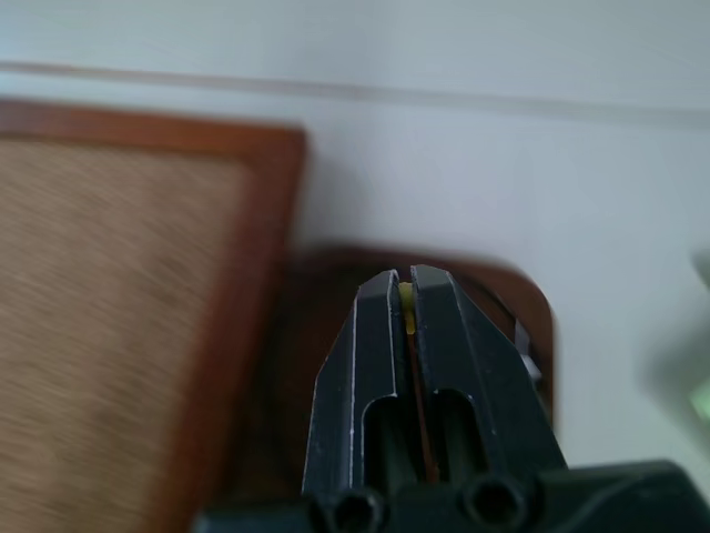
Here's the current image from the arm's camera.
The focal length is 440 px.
Depth check: is the spot at (382, 211) in front of the tray near (530, 323) from the camera's point of view?
No
Let me know the depth of the spot at (463, 375). Give it in centimetres.
Around 6.3 centimeters
From the camera, how far is the spot at (463, 307), in centimetres?
Around 7.6 centimeters
Relative to the camera, is the spot at (516, 284) nearer than the spot at (394, 345)?
No
What is the depth value of the small yellow pushpin near (407, 307), in centimetres?
Around 8.5 centimeters
From this vantage point, how far off is the spot at (343, 337), in centimetres?
Around 7.6 centimeters
